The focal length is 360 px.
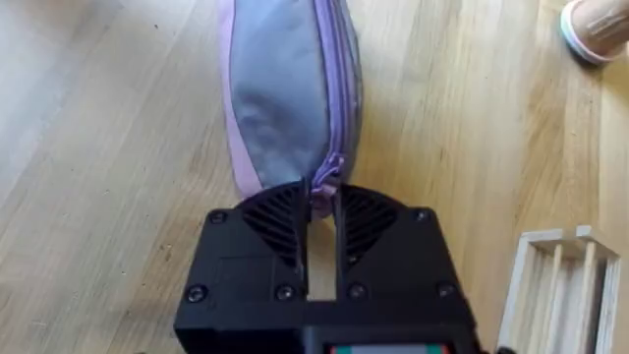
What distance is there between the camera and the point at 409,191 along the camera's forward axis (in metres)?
0.299

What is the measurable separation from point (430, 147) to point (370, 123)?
0.059 meters

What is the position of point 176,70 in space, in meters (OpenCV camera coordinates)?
(-0.108, -0.077, 0.273)

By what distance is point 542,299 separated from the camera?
0.292 meters

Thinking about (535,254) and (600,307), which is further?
(535,254)

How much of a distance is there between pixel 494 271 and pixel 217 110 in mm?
261

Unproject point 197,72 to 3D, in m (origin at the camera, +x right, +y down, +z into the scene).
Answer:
(-0.093, -0.077, 0.276)

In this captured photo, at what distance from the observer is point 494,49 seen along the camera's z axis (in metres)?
0.367

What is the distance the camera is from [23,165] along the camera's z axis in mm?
230

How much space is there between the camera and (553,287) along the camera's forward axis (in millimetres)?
288

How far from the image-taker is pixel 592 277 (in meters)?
0.271

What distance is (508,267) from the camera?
306 mm

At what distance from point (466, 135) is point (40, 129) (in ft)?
1.090

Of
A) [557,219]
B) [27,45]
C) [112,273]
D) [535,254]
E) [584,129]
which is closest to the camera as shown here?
[112,273]

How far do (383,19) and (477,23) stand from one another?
0.107 m

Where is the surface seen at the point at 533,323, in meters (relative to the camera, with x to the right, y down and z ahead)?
(0.172, 0.121, 0.289)

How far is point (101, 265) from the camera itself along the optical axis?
0.227 metres

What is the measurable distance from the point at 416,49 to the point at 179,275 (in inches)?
11.02

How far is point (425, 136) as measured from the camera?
317 millimetres

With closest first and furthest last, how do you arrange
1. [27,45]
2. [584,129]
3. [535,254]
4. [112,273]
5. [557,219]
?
[112,273]
[27,45]
[535,254]
[557,219]
[584,129]

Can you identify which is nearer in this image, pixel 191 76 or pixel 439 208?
pixel 191 76

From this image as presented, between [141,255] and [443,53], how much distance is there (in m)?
0.312

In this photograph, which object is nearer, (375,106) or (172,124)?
(172,124)
